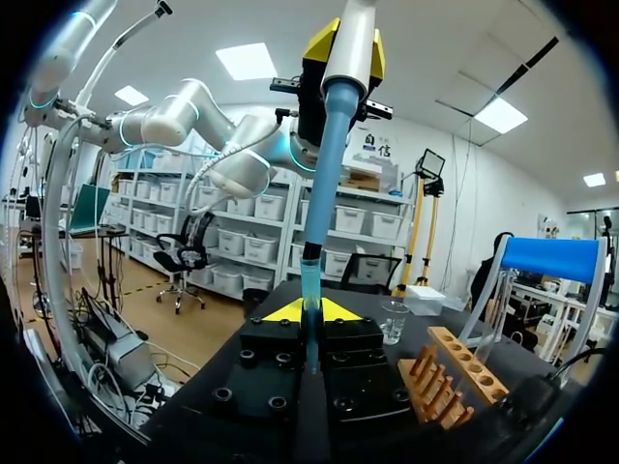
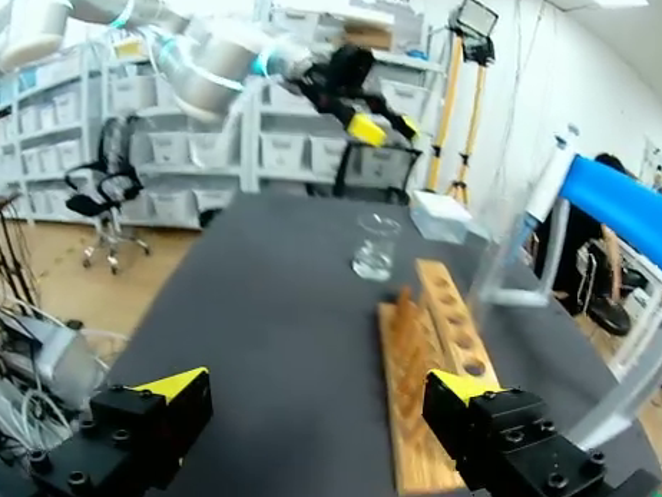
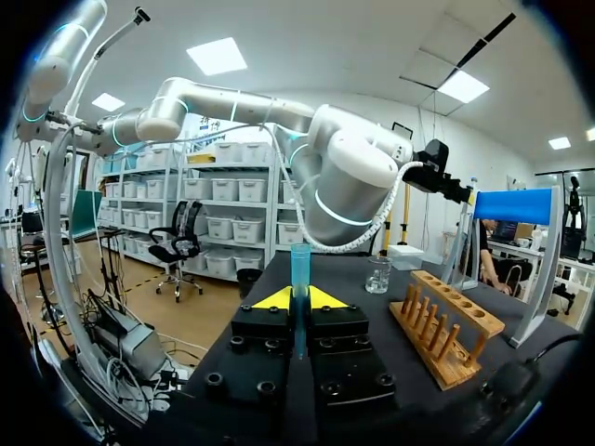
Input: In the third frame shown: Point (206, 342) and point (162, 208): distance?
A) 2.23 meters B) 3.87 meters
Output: A)
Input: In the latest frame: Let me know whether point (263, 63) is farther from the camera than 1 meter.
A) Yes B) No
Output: A)
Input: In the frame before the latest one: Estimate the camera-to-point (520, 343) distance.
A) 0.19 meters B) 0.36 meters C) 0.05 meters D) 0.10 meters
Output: B)
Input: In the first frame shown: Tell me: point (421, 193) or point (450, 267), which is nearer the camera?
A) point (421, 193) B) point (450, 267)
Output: A)
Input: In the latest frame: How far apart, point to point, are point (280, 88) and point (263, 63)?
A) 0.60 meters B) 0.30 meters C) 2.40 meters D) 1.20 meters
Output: A)
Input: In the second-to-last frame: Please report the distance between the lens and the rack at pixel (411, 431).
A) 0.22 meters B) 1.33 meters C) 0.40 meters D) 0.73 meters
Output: A)
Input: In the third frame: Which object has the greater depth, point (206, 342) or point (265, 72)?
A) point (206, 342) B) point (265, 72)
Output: B)
